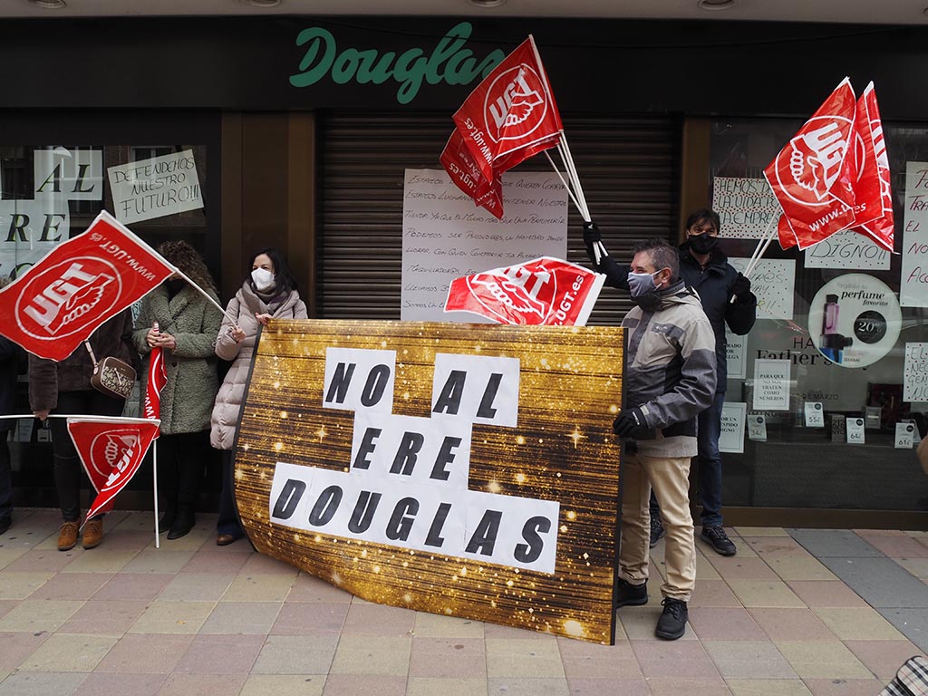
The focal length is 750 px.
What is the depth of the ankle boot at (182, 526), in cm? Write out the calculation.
Endpoints: (191, 510), (174, 540)
Actual size ~ 19.9 cm
Apparent size = sqrt((191 - 174)**2 + (540 - 510)**2) = 34 px
Distance from the camera = focal length * actual size / apparent size = 750 * 19.9 / 34 = 439.0 cm
